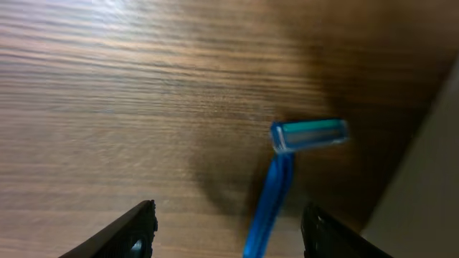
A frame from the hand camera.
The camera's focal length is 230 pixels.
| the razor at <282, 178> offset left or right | right 1.2 in |
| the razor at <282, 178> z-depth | 5.0 in |
